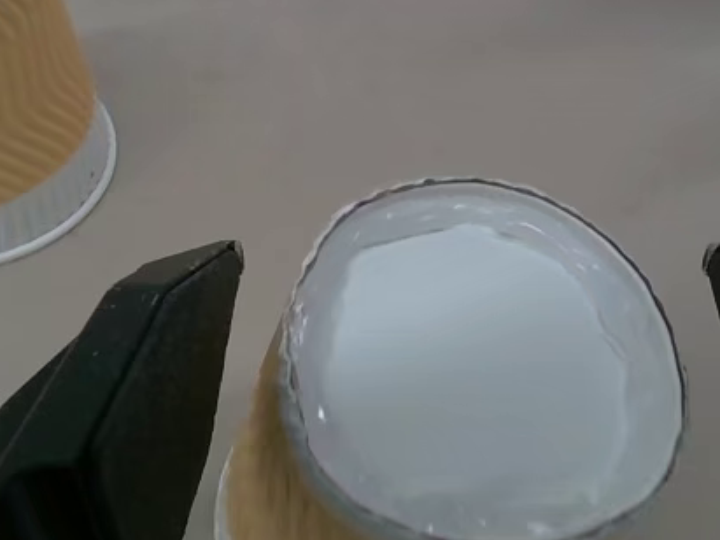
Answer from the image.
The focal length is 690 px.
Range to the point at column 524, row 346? 8.7 cm
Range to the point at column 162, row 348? 7.6 cm
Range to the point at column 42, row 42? 15.8 cm
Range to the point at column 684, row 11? 27.3 cm
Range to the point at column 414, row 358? 8.4 cm
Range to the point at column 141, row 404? 7.0 cm
